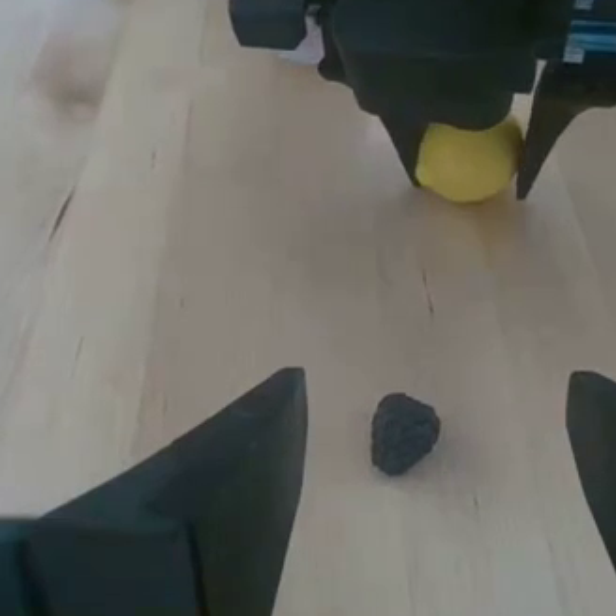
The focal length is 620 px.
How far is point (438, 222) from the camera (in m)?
0.279
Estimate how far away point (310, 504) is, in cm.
20.5
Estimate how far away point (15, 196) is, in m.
0.290
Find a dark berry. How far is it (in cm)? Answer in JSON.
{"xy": [406, 432], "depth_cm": 20.8}
